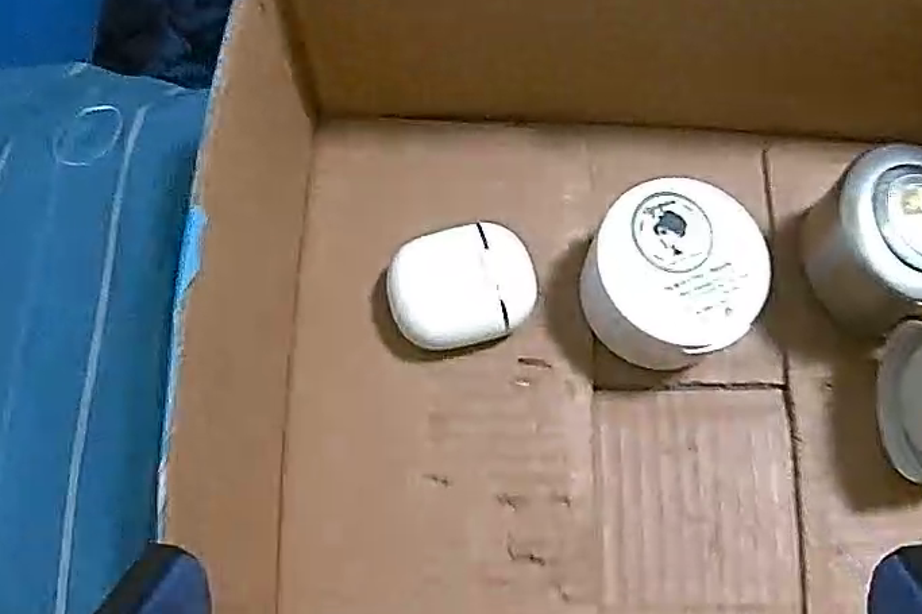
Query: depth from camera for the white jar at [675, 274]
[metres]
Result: approx. 0.29 m
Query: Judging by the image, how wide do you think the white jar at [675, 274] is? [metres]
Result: approx. 0.07 m
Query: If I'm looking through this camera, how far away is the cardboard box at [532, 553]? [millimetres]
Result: approx. 290 mm
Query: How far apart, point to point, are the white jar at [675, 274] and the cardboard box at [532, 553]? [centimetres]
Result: approx. 11 cm
